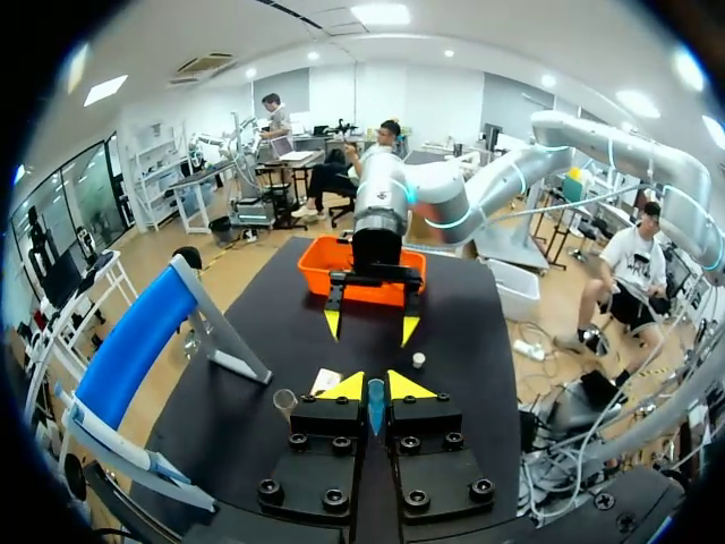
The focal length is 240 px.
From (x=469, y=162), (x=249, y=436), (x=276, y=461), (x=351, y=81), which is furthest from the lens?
(x=351, y=81)

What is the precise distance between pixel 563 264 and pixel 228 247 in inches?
150.11

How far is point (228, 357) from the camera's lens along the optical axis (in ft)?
1.370

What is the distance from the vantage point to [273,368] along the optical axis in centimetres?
42.8

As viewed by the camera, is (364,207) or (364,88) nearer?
(364,207)

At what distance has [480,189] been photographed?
1.463ft

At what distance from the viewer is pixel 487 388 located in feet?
1.321

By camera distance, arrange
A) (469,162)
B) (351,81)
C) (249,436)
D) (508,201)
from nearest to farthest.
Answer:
1. (249,436)
2. (508,201)
3. (469,162)
4. (351,81)

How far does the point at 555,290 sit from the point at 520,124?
13.447 feet

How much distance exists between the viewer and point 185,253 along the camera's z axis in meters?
1.105

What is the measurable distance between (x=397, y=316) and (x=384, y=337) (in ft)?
0.215

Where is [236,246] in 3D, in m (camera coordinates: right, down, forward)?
(-1.469, -0.397, 2.234)

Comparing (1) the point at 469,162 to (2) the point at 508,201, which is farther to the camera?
(1) the point at 469,162

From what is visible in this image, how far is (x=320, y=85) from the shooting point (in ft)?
12.598

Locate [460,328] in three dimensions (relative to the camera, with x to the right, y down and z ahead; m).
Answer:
(0.197, 0.102, 0.524)

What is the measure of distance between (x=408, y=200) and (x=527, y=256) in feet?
7.193

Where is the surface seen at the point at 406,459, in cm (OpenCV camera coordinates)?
(1.0, 5.5, 6.0)

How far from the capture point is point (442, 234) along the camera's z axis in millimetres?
475

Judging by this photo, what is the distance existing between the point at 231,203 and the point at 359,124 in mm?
3289

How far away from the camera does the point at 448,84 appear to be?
341.7 cm

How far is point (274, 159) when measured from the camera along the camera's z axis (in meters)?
2.206

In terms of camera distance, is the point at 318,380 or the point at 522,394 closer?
the point at 318,380

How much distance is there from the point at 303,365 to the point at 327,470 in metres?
0.419
